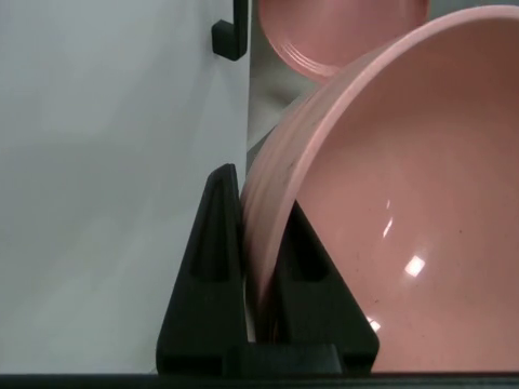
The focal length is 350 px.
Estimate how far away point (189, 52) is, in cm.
23.1
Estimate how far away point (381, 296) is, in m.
0.17
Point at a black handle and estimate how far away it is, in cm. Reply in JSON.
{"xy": [229, 34], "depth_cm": 23.0}
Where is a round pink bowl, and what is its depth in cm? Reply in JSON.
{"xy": [417, 155], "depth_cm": 15.8}
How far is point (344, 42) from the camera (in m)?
0.35
